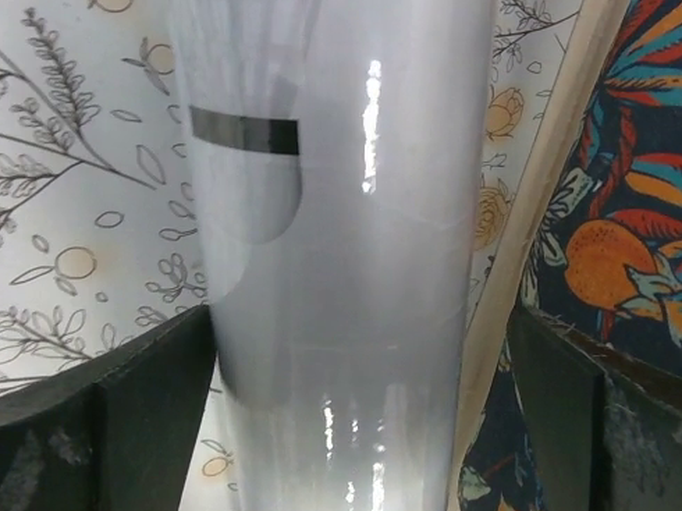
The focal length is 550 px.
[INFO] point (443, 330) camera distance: 0.120 meters.
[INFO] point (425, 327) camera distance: 0.115 meters.
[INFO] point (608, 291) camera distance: 0.156 meters.
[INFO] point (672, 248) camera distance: 0.141 meters.
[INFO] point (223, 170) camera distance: 0.100 meters.
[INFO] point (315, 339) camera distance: 0.110 meters.
